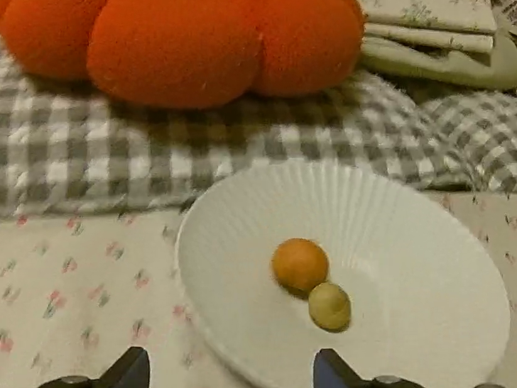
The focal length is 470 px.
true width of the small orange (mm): 34
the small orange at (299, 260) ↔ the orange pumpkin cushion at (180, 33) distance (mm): 175
